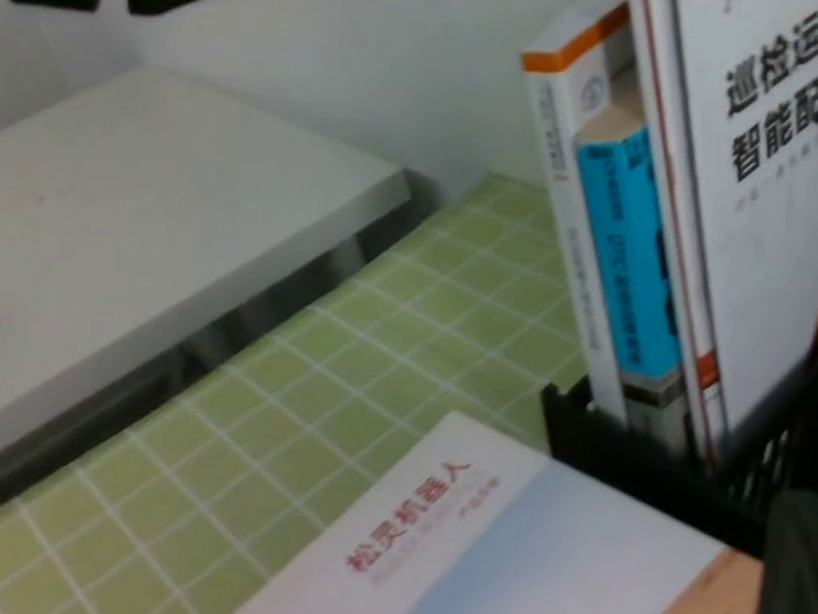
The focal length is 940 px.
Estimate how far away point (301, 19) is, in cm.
85.7
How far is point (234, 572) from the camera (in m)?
0.499
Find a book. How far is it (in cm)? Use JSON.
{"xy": [614, 148], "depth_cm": 33.4}
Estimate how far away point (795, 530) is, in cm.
10.2
